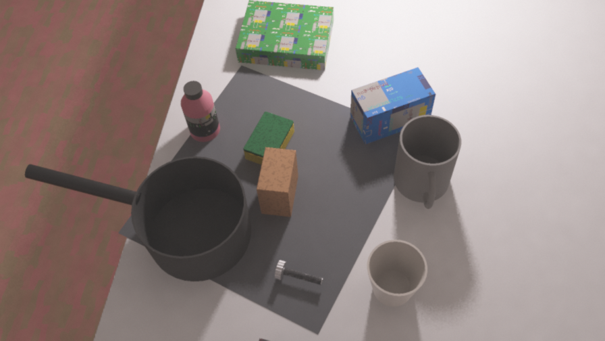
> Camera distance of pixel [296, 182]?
104.1cm
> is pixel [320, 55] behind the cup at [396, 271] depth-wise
Yes
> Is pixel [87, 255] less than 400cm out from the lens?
Yes
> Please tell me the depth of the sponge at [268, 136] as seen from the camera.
106.0cm
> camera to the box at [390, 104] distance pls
102.8cm
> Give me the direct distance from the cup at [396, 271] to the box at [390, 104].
27.2cm
